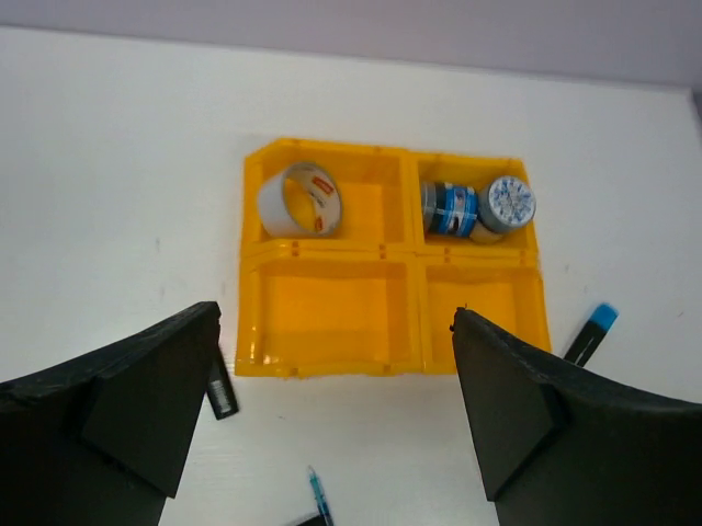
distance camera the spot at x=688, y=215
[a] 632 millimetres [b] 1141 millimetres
a
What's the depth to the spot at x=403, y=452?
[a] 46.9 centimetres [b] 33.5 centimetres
a
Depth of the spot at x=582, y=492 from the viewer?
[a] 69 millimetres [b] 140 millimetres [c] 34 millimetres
a
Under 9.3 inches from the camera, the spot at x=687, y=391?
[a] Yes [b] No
b
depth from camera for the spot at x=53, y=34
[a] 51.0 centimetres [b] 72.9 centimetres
a
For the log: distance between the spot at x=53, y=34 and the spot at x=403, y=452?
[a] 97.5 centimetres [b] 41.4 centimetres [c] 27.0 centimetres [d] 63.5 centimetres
d
